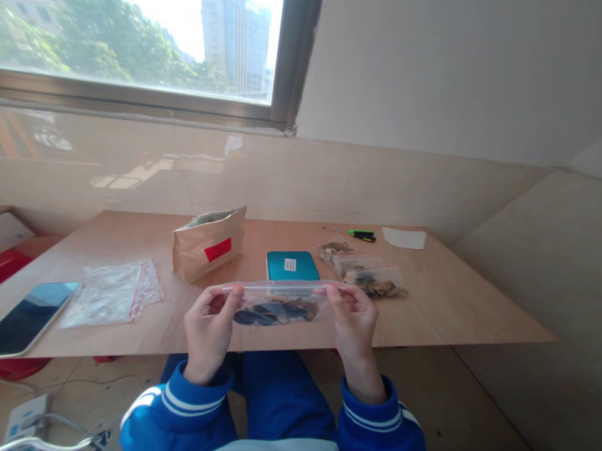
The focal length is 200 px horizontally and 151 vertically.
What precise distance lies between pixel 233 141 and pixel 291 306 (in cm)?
128.3

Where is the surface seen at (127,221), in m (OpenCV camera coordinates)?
(-0.574, -0.016, 0.609)

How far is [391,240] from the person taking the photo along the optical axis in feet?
2.527

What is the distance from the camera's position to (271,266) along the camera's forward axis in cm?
51.8

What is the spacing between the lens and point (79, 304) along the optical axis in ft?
1.114

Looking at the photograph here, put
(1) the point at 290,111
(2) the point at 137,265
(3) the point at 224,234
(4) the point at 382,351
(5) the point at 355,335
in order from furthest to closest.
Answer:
(4) the point at 382,351 > (1) the point at 290,111 > (2) the point at 137,265 > (3) the point at 224,234 > (5) the point at 355,335

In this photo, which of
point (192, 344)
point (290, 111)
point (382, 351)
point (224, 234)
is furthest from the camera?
point (382, 351)

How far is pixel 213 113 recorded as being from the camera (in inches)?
18.98

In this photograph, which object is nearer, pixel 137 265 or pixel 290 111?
pixel 137 265

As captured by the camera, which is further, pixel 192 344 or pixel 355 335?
pixel 355 335

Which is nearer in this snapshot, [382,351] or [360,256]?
[360,256]

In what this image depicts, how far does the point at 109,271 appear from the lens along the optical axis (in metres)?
0.417

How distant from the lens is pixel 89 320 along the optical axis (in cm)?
33.0

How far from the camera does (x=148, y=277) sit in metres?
0.436

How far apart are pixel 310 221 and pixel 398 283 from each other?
39.2 centimetres

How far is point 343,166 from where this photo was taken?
63.0 centimetres

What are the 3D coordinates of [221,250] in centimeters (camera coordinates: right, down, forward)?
(-18.7, 7.9, 45.1)

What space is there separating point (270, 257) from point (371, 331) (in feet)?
1.106

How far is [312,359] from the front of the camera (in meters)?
0.481

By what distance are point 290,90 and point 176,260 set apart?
0.577 meters

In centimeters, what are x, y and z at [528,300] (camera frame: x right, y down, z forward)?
(100.0, 44.3, 98.9)

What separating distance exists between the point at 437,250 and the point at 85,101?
1.139 metres

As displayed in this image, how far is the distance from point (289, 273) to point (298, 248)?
146 millimetres
